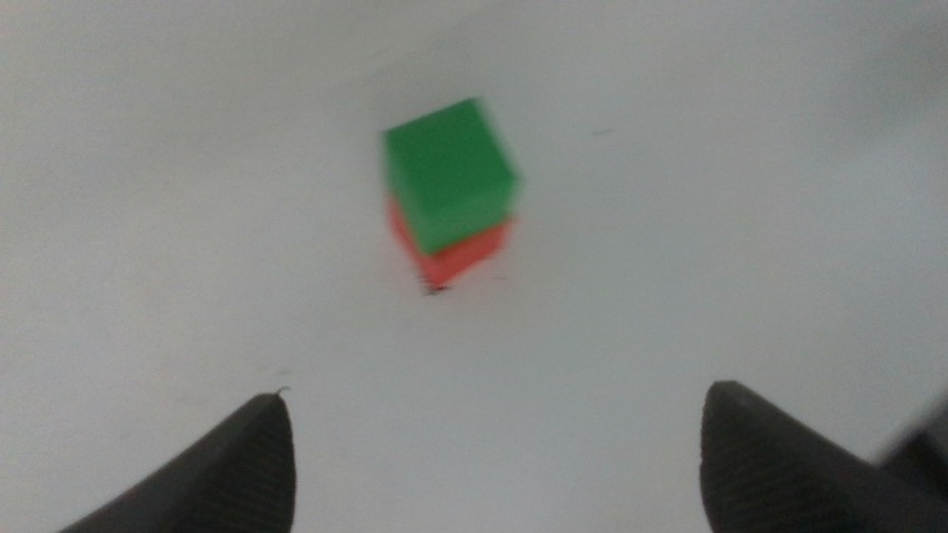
### Check the distance from my fingertips to the green cube.
[A] 0.107 m
[B] 0.212 m
B

